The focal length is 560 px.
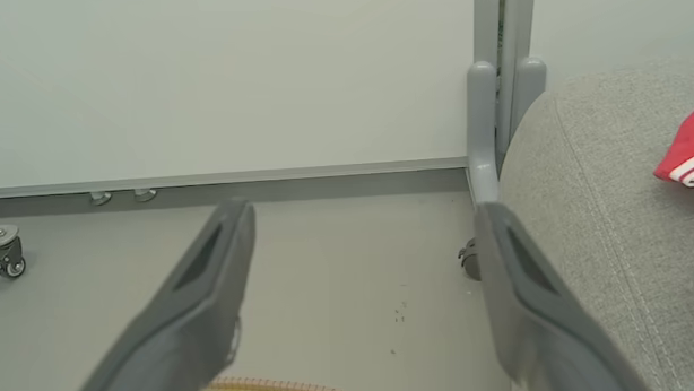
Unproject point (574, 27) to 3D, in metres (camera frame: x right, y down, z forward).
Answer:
(0.305, -0.225, 0.734)

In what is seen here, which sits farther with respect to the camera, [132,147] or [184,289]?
[132,147]

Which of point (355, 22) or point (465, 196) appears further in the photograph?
point (465, 196)

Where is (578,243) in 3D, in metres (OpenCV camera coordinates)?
(0.152, 0.032, 0.369)

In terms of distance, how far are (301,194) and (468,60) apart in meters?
0.36

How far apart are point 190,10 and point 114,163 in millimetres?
309

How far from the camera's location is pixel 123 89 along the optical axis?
0.83 metres

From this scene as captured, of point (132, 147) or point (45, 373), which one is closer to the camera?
point (45, 373)

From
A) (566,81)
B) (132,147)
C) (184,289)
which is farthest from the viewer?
(132,147)

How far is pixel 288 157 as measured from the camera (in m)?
0.89

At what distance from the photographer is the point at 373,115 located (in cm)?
83.3

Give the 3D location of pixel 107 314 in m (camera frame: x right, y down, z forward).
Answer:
(-0.344, 0.172, 0.801)

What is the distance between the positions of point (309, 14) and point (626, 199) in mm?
514

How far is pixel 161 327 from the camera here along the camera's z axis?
0.08 meters

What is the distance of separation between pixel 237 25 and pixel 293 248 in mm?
341

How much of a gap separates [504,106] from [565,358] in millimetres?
768

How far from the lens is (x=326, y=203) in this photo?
3.066ft

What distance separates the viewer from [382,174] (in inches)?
38.50

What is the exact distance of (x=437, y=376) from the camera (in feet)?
2.15

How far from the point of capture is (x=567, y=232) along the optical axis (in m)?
0.38

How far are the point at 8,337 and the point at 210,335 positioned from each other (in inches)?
34.02

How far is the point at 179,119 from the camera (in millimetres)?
856

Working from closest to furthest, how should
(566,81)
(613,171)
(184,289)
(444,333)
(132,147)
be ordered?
1. (184,289)
2. (613,171)
3. (566,81)
4. (444,333)
5. (132,147)
